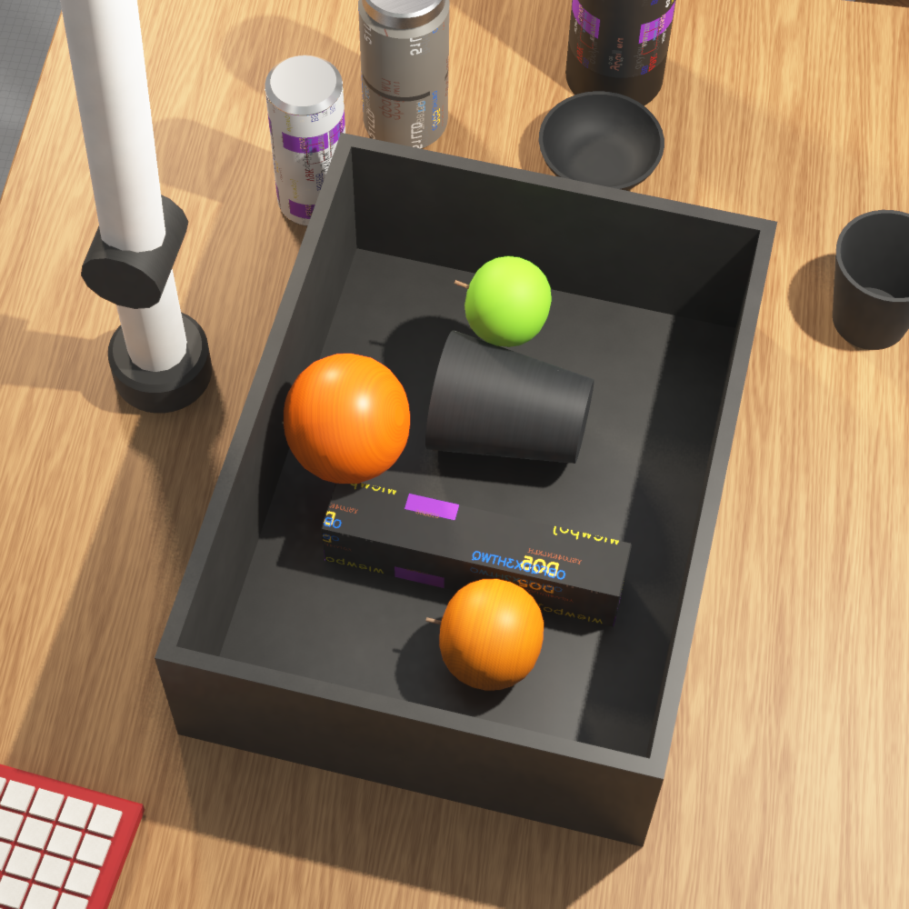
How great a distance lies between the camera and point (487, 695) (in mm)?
1227

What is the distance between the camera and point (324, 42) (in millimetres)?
1501

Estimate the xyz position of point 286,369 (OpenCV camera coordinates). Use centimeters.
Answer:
(-10.9, -5.5, 125.0)

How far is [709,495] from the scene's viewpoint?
1168 mm

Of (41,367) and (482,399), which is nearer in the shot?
(482,399)

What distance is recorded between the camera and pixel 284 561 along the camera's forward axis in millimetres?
1273

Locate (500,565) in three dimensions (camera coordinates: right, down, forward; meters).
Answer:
(0.029, 0.071, 1.222)

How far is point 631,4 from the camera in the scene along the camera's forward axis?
136.6 centimetres

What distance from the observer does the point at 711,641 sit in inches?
49.25

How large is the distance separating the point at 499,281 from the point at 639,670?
0.879 ft

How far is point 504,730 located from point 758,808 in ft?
0.66

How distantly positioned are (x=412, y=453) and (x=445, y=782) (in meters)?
0.25

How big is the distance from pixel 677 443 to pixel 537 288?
6.15 inches

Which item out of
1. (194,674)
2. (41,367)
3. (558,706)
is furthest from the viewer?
(41,367)

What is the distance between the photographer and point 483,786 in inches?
45.65

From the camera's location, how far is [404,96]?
1.39m

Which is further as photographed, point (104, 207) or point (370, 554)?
point (370, 554)
